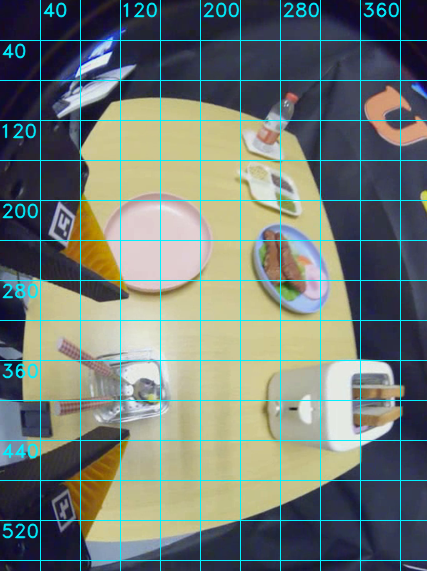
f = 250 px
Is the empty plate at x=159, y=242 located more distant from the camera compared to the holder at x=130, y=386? Yes
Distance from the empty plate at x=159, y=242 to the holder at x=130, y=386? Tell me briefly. 24.9 centimeters
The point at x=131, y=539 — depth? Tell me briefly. Roughly 20.0 centimeters from the viewpoint.
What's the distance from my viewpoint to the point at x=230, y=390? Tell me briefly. It's roughly 37.9 centimeters from the lens.
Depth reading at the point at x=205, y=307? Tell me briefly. Close to 42.4 centimeters.
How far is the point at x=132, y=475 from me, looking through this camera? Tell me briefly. Maybe 25.8 centimeters.
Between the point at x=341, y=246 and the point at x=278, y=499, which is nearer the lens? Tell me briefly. The point at x=278, y=499 is nearer the lens.
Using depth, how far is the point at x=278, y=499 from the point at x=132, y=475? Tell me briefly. 31.5 centimeters or so.
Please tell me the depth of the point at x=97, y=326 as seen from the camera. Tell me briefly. 34.1 centimeters or so.
